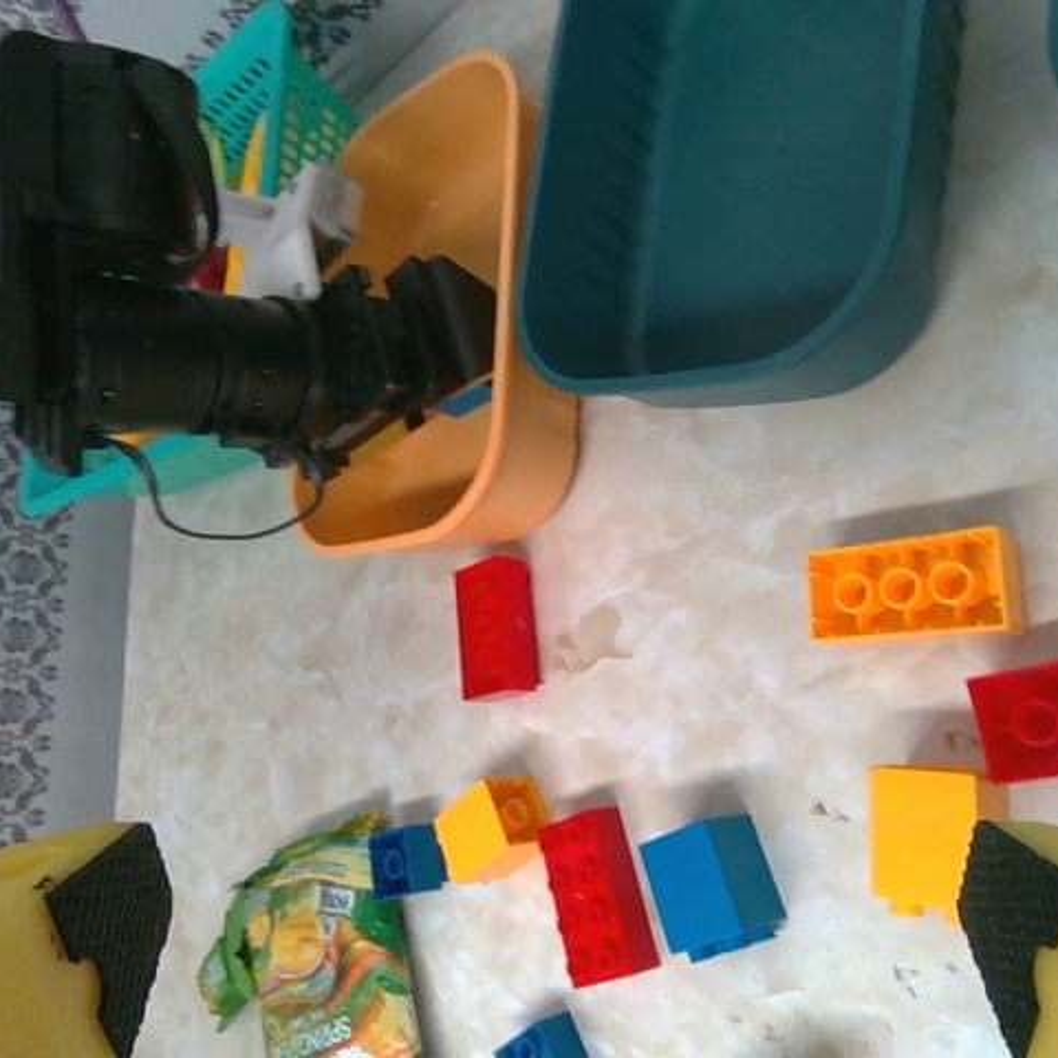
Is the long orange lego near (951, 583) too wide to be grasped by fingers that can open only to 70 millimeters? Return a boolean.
False
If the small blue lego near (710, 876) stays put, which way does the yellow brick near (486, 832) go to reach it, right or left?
Right.
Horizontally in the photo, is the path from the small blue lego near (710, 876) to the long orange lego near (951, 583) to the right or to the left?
Right.
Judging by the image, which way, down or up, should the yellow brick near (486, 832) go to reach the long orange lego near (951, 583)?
Up.
